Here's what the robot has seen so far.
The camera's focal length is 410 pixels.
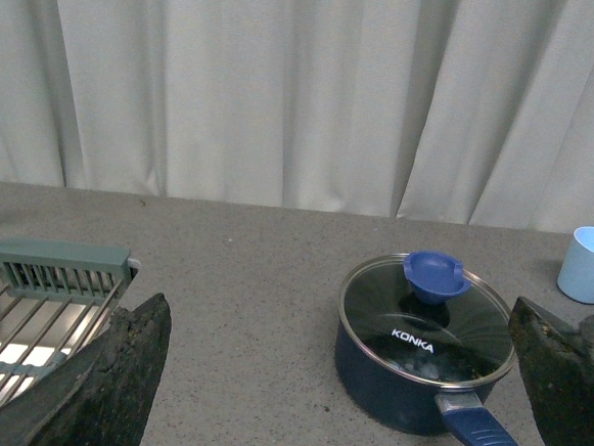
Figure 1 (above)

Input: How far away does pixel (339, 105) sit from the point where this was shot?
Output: 61.4 centimetres.
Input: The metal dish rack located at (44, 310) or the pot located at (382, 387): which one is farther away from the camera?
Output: The metal dish rack.
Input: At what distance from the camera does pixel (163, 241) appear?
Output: 61.1 centimetres.
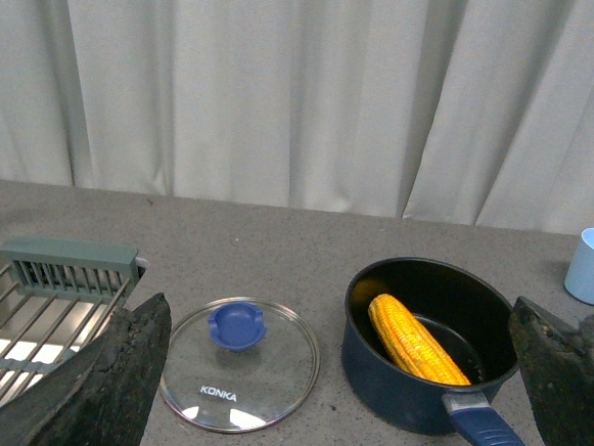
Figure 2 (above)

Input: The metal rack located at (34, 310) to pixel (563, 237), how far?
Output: 84.4 centimetres.
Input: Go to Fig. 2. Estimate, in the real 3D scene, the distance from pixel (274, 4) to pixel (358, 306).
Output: 40.5 centimetres.
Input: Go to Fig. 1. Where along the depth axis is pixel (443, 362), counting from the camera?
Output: 33.2 centimetres.
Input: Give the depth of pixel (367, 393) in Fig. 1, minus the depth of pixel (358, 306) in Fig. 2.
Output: -7.7 centimetres.
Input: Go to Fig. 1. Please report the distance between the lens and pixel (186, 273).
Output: 55.1 centimetres.
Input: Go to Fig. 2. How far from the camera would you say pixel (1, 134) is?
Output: 69.8 centimetres.
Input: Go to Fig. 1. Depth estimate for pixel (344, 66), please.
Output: 58.4 centimetres.
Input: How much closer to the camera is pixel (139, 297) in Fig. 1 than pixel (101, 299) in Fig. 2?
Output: 8.6 centimetres.
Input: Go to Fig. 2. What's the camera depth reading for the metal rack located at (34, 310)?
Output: 57.9 centimetres.
